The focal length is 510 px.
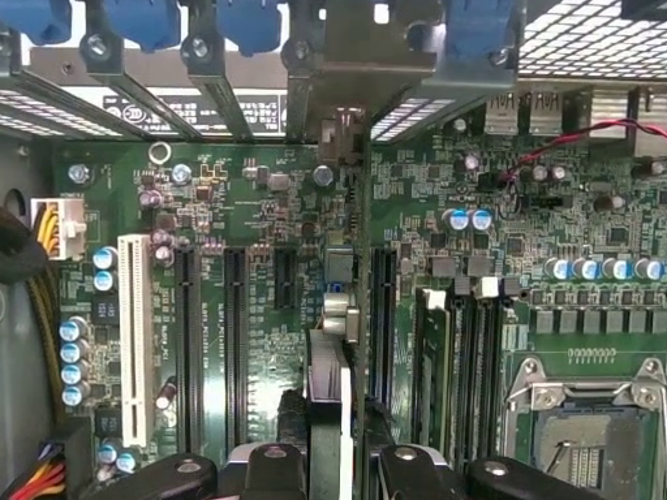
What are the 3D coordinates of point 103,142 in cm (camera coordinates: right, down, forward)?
(-9.4, -4.4, 20.4)

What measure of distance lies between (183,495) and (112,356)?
139 mm

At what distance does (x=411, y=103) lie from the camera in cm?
12.7

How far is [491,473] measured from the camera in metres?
0.10

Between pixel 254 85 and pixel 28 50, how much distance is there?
46mm

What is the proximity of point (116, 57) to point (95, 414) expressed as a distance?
6.47 inches

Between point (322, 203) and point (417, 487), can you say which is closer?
point (417, 487)

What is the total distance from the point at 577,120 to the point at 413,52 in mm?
124

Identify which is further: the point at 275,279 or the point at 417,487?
the point at 275,279

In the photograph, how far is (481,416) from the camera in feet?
0.75

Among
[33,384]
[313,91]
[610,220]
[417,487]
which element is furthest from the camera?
[610,220]

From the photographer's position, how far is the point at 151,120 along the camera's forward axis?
0.16 meters

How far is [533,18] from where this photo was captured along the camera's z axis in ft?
0.40

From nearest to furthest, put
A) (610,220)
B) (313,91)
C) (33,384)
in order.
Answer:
(313,91), (33,384), (610,220)

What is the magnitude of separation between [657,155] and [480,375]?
111mm

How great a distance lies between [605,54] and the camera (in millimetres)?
152

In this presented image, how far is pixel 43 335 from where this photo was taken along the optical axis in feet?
0.67

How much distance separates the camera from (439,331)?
0.669ft

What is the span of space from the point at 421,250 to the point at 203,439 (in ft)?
0.41

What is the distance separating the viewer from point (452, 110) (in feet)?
0.44

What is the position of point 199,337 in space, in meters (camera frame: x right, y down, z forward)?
(-0.057, 0.037, 0.214)

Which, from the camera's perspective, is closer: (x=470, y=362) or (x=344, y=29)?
(x=344, y=29)

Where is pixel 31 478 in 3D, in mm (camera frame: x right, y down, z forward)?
(-109, 83, 177)
